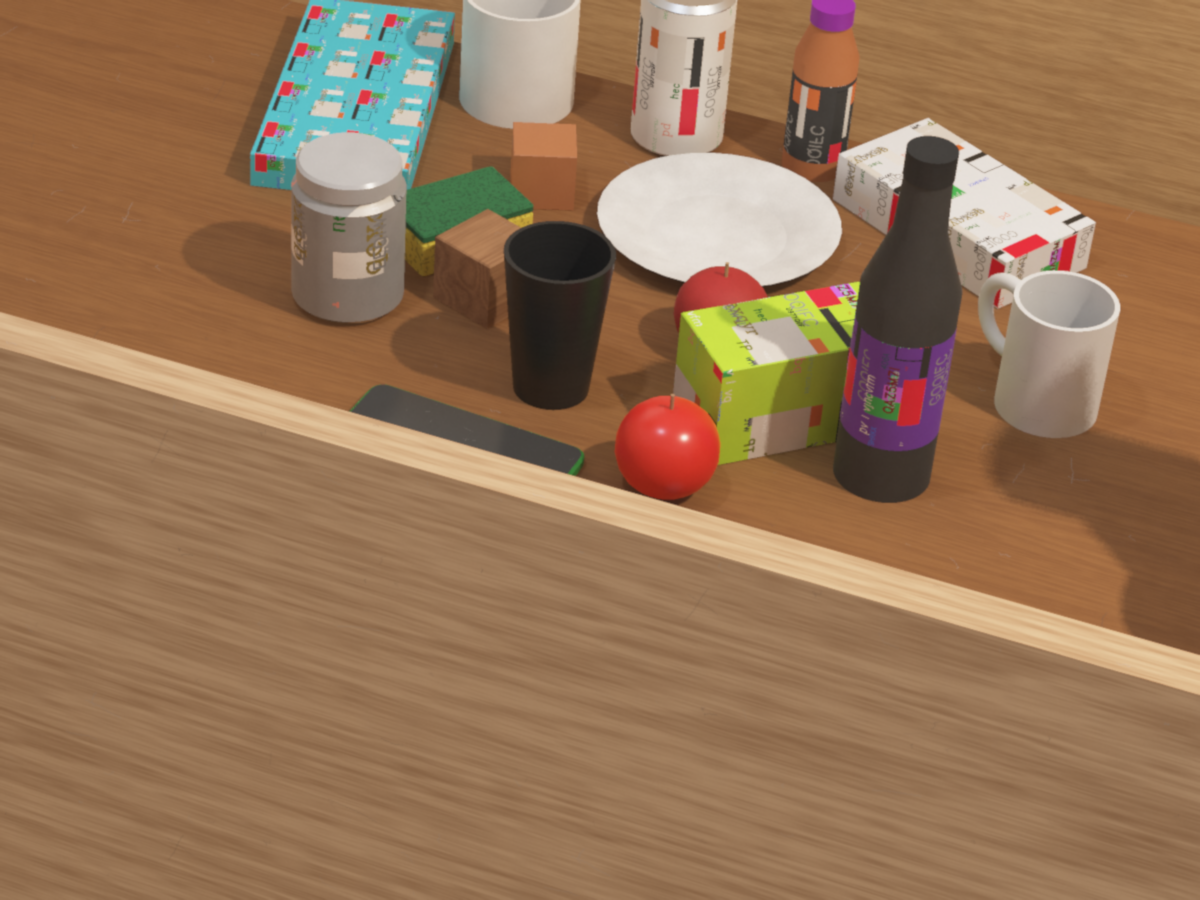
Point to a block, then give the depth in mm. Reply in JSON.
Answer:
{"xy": [474, 268], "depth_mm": 1795}

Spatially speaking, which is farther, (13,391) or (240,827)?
(240,827)

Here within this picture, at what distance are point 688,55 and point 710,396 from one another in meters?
0.339

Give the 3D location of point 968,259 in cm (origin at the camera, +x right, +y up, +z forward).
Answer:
(24.5, 12.7, 187.4)

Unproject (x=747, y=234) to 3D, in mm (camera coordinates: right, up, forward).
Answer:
(100, 147, 1915)

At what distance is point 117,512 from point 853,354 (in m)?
0.669

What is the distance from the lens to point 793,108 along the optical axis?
6.425 ft

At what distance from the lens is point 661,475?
1.653 meters

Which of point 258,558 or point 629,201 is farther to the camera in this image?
point 629,201

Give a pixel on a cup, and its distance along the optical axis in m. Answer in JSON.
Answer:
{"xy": [556, 309], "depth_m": 1.694}

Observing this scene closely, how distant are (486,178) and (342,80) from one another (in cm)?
16.7

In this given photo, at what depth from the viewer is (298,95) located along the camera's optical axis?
1978mm

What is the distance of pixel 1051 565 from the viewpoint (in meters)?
1.661

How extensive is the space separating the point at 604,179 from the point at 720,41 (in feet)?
0.410

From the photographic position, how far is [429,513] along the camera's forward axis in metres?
1.025

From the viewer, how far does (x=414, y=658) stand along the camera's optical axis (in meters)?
1.070

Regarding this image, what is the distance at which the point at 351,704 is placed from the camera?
109.7 centimetres

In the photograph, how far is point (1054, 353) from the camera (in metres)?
1.722

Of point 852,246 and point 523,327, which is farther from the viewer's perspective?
point 852,246
